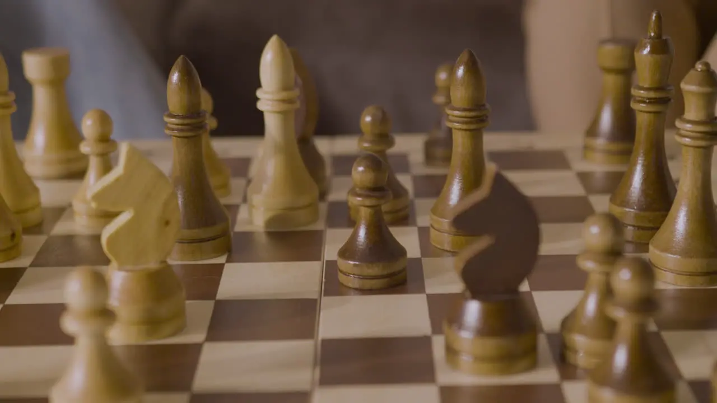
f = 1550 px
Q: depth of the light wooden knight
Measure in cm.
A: 46.1 centimeters.
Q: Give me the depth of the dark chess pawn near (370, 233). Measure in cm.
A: 50.4 centimeters.
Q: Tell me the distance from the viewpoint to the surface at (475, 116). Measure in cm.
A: 52.9 centimeters.
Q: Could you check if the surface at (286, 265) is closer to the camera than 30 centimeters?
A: No.
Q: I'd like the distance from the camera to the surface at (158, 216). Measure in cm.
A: 46.2 centimeters.
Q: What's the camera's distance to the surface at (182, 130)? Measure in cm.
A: 52.2 centimeters.
